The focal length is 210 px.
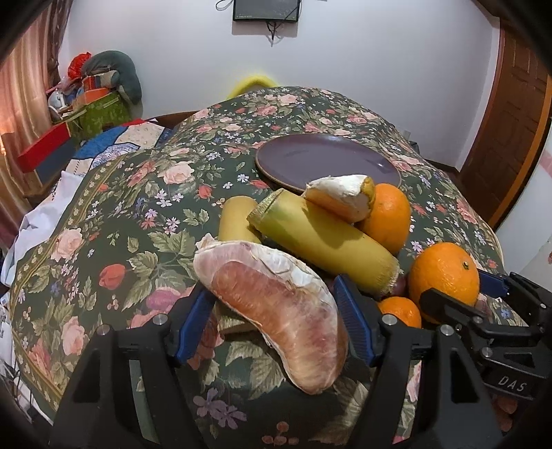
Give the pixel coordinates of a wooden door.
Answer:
[518,111]

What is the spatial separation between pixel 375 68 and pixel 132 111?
184.6cm

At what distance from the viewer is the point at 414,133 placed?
145.9 cm

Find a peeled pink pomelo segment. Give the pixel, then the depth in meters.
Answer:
(276, 307), 0.096 meters

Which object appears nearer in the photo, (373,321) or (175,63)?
(373,321)

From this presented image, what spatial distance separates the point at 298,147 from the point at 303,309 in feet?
0.850

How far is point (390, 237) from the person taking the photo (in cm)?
14.9

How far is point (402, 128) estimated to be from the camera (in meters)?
1.435

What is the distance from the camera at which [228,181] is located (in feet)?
0.767

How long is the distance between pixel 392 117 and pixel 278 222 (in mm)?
1767

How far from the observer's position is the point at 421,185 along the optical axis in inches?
10.55

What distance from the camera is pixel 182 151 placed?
0.276 meters

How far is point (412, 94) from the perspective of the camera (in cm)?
119.9

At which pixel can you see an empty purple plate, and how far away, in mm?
(328, 162), 282 mm

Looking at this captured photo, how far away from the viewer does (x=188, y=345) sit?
66 millimetres

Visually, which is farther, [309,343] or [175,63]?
[175,63]

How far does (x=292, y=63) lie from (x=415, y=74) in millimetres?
973

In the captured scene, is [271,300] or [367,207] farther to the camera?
[367,207]

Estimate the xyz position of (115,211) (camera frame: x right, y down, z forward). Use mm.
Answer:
(-200, -14, 209)

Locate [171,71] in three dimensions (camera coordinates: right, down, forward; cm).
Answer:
(-72.6, -104.4, 105.3)
